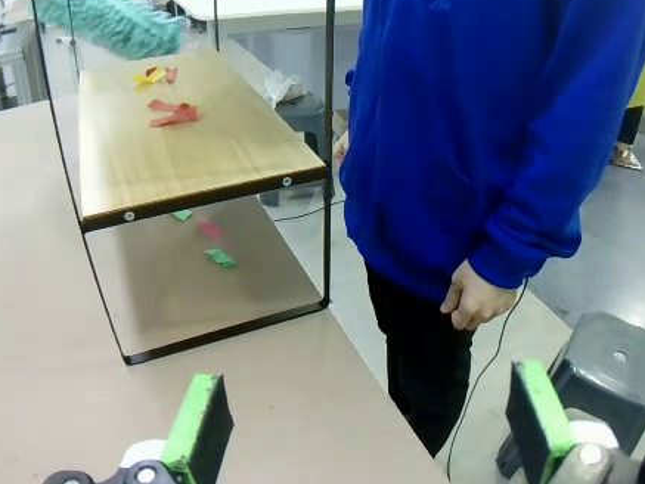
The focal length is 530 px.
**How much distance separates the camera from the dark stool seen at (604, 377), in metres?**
around 1.007 metres

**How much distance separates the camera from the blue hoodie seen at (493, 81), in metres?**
around 0.478 metres

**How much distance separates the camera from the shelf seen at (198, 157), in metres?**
around 0.452 metres

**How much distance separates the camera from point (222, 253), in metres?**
around 0.605 metres

